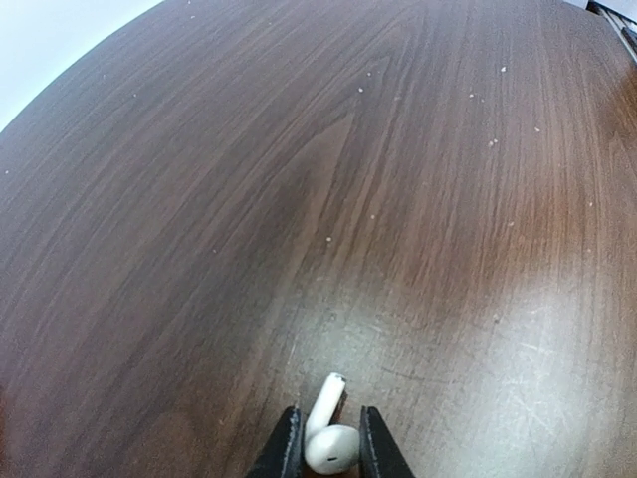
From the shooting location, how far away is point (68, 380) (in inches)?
4.67

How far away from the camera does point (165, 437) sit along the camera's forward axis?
107 millimetres

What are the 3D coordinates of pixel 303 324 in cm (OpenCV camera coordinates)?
(-0.9, 2.9, 12.8)

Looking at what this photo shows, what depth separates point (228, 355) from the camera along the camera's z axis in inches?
4.86

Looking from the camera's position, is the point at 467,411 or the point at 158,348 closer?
the point at 467,411

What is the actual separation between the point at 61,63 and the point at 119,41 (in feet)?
0.35

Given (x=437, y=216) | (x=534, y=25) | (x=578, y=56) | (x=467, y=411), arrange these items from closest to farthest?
1. (x=467, y=411)
2. (x=437, y=216)
3. (x=578, y=56)
4. (x=534, y=25)

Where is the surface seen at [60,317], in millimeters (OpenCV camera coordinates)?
(-140, 35, 136)

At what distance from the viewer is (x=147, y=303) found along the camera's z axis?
0.14 meters

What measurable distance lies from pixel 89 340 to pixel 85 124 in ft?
0.67

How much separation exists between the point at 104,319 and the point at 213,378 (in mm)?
67

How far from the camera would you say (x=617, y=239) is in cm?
13.3

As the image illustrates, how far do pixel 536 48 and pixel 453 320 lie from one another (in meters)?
0.29

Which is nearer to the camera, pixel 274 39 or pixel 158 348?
pixel 158 348

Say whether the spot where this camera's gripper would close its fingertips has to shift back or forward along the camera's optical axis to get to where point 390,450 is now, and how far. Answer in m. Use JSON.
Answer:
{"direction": "back", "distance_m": 0.025}

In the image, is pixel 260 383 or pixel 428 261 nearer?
pixel 260 383

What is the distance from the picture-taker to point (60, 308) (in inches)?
5.44

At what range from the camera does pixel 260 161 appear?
0.573ft

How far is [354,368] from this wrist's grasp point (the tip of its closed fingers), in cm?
2.8

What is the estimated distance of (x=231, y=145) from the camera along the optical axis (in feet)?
0.60

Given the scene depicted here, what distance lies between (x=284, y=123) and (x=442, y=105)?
0.329ft

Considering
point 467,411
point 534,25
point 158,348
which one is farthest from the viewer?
point 534,25

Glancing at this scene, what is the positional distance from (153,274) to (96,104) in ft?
0.73

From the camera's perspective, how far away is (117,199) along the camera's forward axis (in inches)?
6.77

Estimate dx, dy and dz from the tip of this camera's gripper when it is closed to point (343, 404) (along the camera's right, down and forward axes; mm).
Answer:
(5, 3, 18)

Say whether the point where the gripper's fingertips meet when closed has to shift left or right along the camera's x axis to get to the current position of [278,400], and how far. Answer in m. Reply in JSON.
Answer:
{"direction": "left", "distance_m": 0.019}

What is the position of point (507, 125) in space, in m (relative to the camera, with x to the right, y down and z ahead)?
(0.113, -0.077, 0.179)
